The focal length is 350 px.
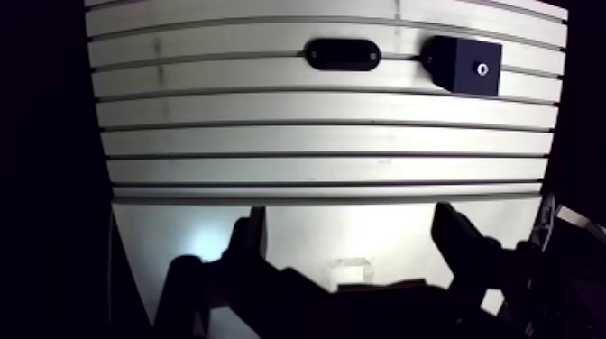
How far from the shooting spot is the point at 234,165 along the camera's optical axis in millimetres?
530

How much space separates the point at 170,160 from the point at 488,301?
712 millimetres

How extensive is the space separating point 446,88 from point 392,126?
0.349 ft

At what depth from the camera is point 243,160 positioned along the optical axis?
20.74 inches

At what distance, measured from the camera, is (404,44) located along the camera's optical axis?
0.452 metres

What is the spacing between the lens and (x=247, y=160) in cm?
52.7

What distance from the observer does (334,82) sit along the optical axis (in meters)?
0.478

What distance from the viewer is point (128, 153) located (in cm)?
52.2

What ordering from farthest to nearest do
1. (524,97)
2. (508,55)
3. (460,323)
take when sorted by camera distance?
(524,97) > (508,55) > (460,323)

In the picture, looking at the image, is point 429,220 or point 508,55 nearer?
point 508,55

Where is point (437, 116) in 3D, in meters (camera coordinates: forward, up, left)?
(0.494, 0.087, -0.228)

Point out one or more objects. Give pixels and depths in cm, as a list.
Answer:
- table (316, 135): 51.0 cm
- blue block (463, 66): 39.4 cm
- black holder (341, 54): 44.7 cm

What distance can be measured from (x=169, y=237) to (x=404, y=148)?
419 millimetres

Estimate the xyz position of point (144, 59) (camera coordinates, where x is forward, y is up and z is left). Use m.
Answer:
(0.463, 0.168, 0.215)

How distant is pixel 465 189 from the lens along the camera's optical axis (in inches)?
21.46

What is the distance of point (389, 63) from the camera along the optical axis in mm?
464

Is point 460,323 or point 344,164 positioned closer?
point 460,323

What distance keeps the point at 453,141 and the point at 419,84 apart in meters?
0.111
